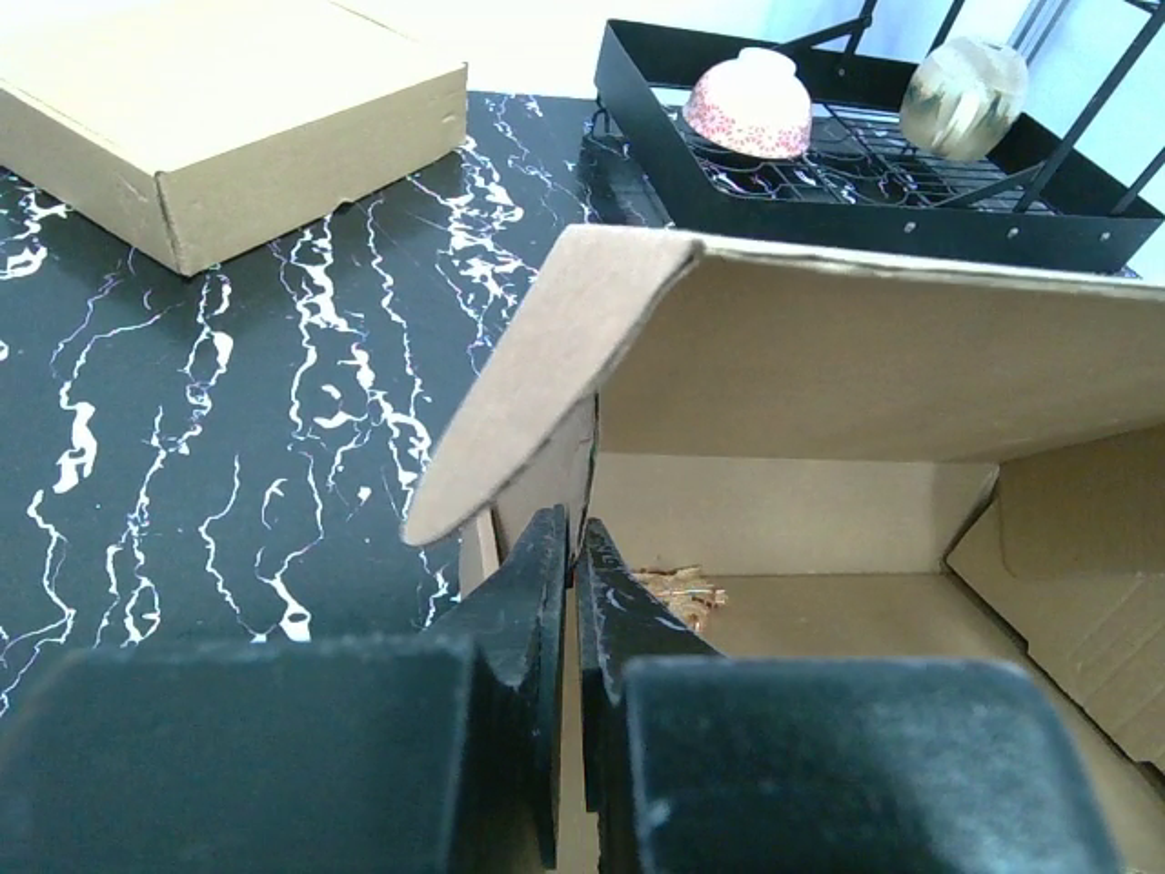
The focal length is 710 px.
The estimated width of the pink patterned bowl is 3.9 in.
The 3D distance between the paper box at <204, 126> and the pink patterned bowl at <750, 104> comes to 16.0 in.
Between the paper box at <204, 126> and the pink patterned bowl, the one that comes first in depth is the paper box.
